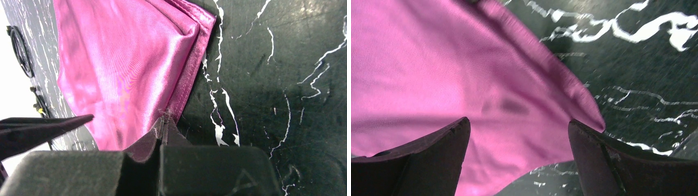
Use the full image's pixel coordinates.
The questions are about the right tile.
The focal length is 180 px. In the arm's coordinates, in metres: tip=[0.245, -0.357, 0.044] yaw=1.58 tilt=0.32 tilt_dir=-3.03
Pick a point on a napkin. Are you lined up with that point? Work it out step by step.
Napkin: pixel (453, 73)
Going straight down, the gripper lands at: (519, 103)
Offset right in the image ≈ -0.058 m
Offset up in the image ≈ 0.032 m
Image right, in the arm's axes = (cos(yaw), sin(yaw)) = (cos(1.58), sin(1.58)) = (-0.009, 1.000)
Image up, in the arm's axes = (-sin(yaw), cos(yaw)) = (-1.000, -0.009)
Move = offset right × image right + offset up × image up = -0.058 × (-0.009, 1.000) + 0.032 × (-1.000, -0.009) = (-0.031, -0.058) m
Target = tip + move = (0.245, -0.357) + (-0.031, -0.058) = (0.214, -0.415) m
Distance to move = √((-0.031)² + (-0.058)²) = 0.066 m
Lined up (within 0.02 m)? 0.066 ≥ 0.02, so no
